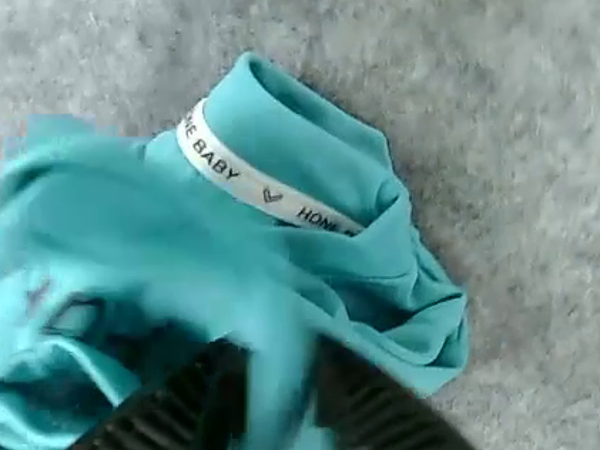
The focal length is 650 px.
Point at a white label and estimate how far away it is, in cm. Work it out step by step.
Pixel: (274, 187)
Opposite edges: (184, 119), (317, 229)
Apparent size = √((317 − 184)² + (229 − 119)²) = 173 px
Real size ≈ 4.2 cm
Depth = focal length × real size / apparent size = 650 × 4.2 / 173 = 15.8 cm
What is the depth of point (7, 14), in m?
0.187
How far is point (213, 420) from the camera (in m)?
0.107
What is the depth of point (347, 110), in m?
0.188
